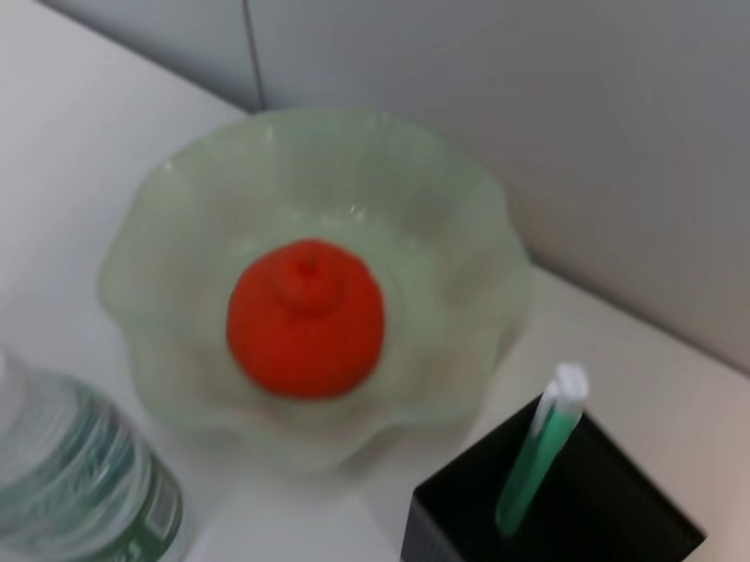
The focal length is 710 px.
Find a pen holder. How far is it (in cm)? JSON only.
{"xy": [609, 514], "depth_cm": 27.8}
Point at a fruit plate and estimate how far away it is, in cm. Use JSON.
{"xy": [458, 210], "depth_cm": 40.1}
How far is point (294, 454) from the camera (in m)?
0.31
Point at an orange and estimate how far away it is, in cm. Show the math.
Location: (305, 320)
Edges: (305, 240), (305, 398)
Size in the image = 398 - 240 = 158 px
True size: about 7.9 cm
Depth = focal length * true size / size in the image = 710 * 7.9 / 158 = 35.5 cm
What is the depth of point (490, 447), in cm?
25.4
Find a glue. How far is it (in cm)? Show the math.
Location: (540, 451)
Edges: (524, 442), (556, 457)
Size in the image = sqrt((556 - 524)^2 + (457 - 442)^2) = 35 px
True size: about 1.3 cm
Depth = focal length * true size / size in the image = 710 * 1.3 / 35 = 26.4 cm
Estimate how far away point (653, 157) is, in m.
0.34
